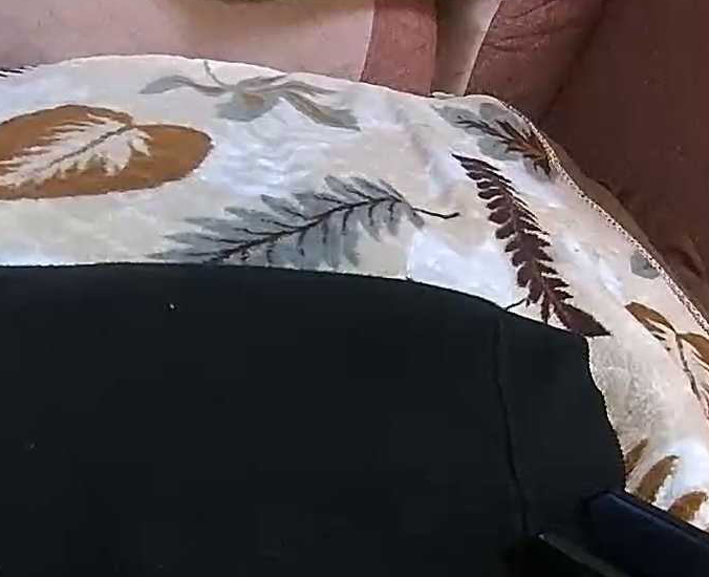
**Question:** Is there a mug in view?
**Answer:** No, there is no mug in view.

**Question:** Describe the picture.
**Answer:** A large piece of black fabric lies on a pale cover printed with brown, grey and dark leaves, with a reddish-brown surface behind it and part of a dark gripper at the lower right.

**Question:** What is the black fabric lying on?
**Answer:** The black fabric is lying on a pale cover with a leaf pattern.

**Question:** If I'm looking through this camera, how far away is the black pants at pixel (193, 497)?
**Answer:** 124 mm

